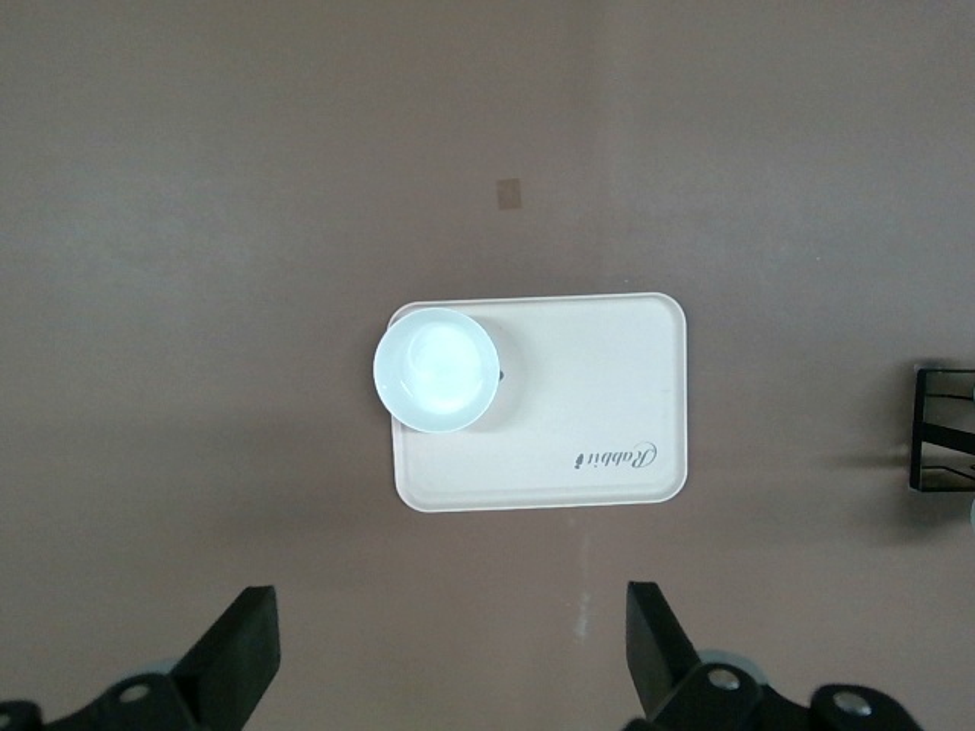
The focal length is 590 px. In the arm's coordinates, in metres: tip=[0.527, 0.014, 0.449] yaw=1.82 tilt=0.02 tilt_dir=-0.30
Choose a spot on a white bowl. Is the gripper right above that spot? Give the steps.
White bowl: at (434, 366)
Going straight down, the gripper lands at: (487, 389)
Error right in the picture: about -0.053 m
Error up in the picture: about 0.022 m
Picture right, in the arm's axes = (cos(yaw), sin(yaw)) = (cos(1.82), sin(1.82)) = (-0.247, 0.969)
Picture up, in the arm's axes = (-sin(yaw), cos(yaw)) = (-0.969, -0.247)
Move = error right * picture right + error up * picture up = -0.053 * (-0.247, 0.969) + 0.022 * (-0.969, -0.247) = (-0.008, -0.057) m
Goal = tip + move = (0.527, 0.014) + (-0.008, -0.057) = (0.519, -0.043) m
Length of the move = sqrt((-0.008)^2 + (-0.057)^2) = 0.058 m
Lined up (within 0.02 m)? 0.058 >= 0.02, so no
